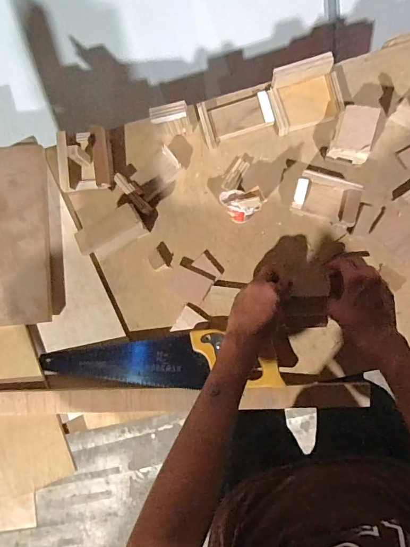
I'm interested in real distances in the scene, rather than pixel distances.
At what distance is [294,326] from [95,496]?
125.2cm

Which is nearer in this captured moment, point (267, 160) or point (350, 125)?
point (350, 125)

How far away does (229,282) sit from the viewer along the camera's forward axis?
62.7 cm

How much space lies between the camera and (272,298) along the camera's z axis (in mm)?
527

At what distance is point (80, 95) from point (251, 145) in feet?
2.299

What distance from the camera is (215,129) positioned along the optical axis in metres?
0.634

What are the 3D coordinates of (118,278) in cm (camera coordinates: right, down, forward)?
(-15.5, 0.8, 65.0)

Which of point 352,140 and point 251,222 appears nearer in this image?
point 352,140

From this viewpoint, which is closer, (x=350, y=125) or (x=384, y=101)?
(x=350, y=125)

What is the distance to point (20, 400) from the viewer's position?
0.597 m

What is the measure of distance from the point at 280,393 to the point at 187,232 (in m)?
0.311

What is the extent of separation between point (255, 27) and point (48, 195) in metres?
0.810

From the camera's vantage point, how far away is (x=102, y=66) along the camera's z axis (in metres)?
1.056

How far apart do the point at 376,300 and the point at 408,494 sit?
9.17 inches

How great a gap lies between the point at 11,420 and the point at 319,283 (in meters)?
0.561

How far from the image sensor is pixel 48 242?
640 millimetres

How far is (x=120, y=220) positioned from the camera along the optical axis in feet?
1.874

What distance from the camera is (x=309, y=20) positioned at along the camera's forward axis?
1037 mm

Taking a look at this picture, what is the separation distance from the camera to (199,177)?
2.121 ft

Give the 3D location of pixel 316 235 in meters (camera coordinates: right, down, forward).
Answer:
(0.190, -0.064, 0.616)

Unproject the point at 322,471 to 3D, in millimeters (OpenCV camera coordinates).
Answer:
(157, 265, 486)
